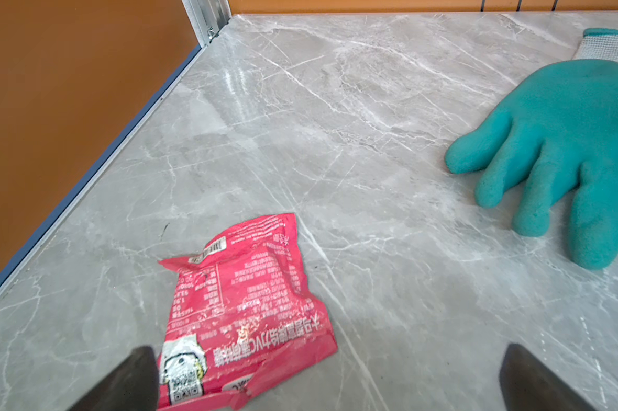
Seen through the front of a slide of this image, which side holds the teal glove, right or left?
right
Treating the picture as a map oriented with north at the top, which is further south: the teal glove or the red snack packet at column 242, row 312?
the red snack packet
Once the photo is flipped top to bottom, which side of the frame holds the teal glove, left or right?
right
